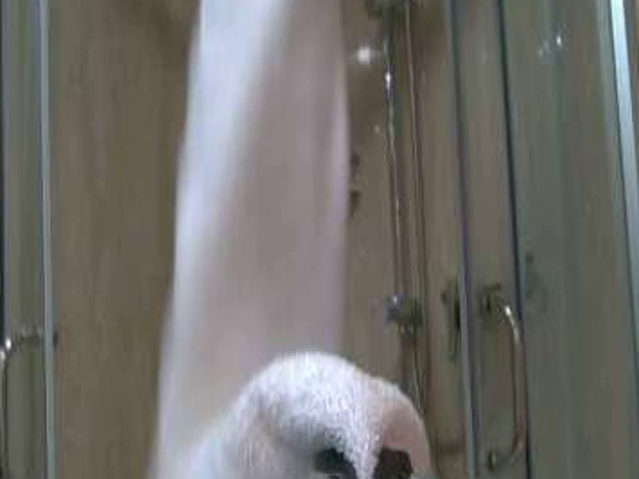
Q: Please report the distance between the lens and point x=43, y=332. Reply in plain English.
A: Seen from the camera, point x=43, y=332 lies at a depth of 68.2 centimeters.
Q: Please report the distance between the lens and point x=411, y=223. Reply in plain English.
A: Seen from the camera, point x=411, y=223 lies at a depth of 126.8 centimeters.
Q: Please report the distance between the lens and point x=395, y=85. Reply in plain English.
A: Seen from the camera, point x=395, y=85 lies at a depth of 129.8 centimeters.
Q: Please report the distance between the lens and point x=483, y=452. Reply in plain English.
A: Seen from the camera, point x=483, y=452 lies at a depth of 64.9 centimeters.
